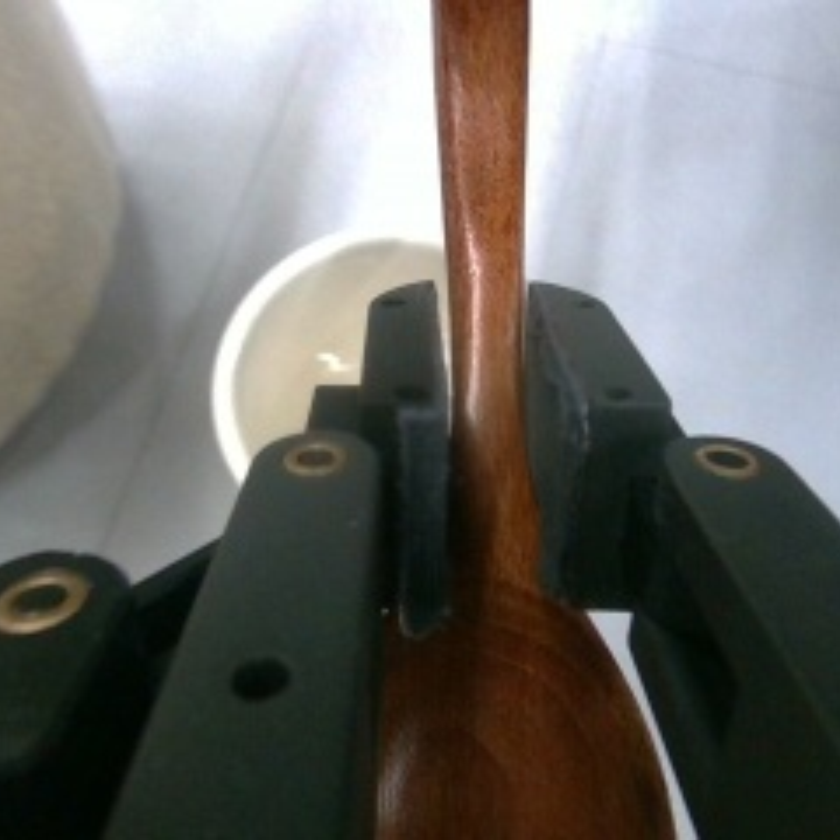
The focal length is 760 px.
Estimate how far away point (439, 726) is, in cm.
8.8
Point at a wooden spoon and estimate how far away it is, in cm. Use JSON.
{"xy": [516, 750], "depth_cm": 8.6}
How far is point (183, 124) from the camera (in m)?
0.235
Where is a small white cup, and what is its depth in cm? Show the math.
Location: (295, 327)
Edge pixels: (215, 405), (430, 242)
Size in the image = sqrt((430 - 215)**2 + (405 - 242)**2) = 270 px
Physical size ~ 5.1 cm
Depth = focal length * physical size / size in the image = 760 * 5.1 / 270 = 14.4 cm
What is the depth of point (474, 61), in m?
0.102
